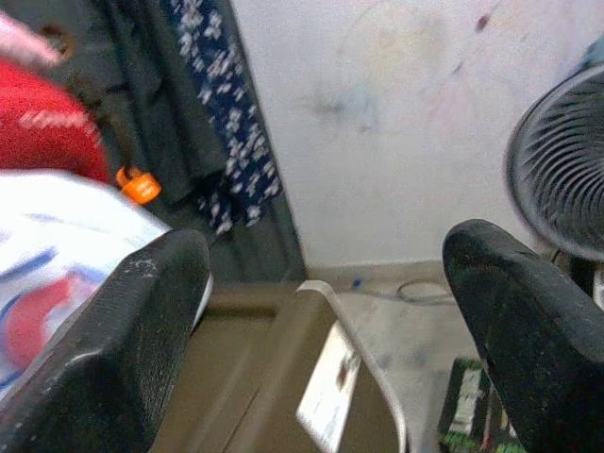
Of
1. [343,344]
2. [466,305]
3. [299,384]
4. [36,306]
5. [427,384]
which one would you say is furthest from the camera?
[427,384]

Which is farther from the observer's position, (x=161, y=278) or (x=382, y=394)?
(x=382, y=394)

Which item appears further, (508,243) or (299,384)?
(299,384)

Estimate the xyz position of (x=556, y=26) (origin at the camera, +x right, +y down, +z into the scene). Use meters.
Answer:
(0.712, -0.559, 1.073)

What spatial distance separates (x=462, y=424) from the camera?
2.603 feet

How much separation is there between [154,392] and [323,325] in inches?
10.90

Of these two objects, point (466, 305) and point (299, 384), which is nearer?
point (466, 305)

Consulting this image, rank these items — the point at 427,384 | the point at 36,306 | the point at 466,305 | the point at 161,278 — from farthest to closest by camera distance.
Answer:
the point at 427,384
the point at 36,306
the point at 466,305
the point at 161,278

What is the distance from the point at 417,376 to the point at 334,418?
884mm

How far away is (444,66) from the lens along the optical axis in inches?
46.63

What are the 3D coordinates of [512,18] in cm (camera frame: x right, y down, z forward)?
(60.0, -59.4, 109.1)

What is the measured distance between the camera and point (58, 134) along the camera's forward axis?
356 millimetres

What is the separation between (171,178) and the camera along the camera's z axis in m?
0.859

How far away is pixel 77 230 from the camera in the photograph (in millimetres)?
297

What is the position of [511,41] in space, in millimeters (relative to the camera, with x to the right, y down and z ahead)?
(610, -540, 1114)

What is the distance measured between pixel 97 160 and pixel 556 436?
43.8 centimetres

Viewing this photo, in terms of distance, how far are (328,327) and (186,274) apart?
0.275 m

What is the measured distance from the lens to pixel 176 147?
2.846 ft

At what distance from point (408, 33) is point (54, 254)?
1217mm

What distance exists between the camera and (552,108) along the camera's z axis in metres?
0.495

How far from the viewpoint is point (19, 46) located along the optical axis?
1.283ft

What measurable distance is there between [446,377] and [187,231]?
44.71 inches

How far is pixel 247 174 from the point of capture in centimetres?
98.9
